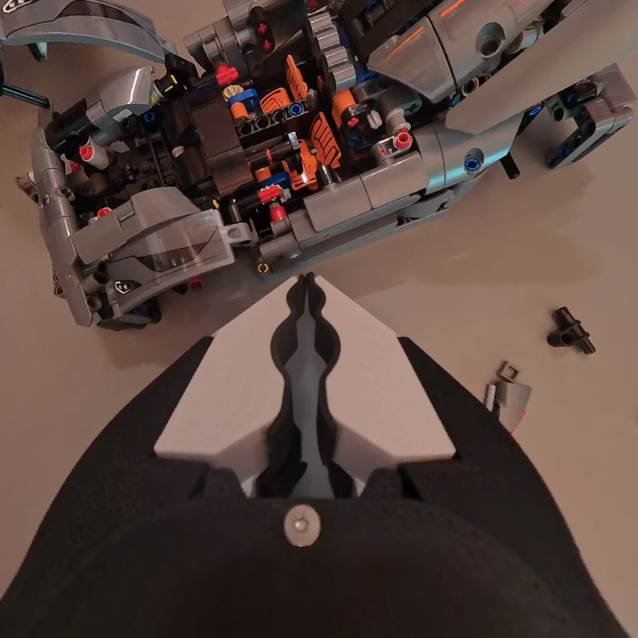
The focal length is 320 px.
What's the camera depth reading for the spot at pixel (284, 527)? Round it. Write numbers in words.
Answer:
Five centimetres
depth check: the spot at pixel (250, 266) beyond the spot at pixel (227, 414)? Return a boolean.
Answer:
True
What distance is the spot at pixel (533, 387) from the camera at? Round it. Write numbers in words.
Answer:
Sixteen centimetres
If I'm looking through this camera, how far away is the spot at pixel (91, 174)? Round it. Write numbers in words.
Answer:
Fourteen centimetres
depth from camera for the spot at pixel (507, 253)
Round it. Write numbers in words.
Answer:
Sixteen centimetres
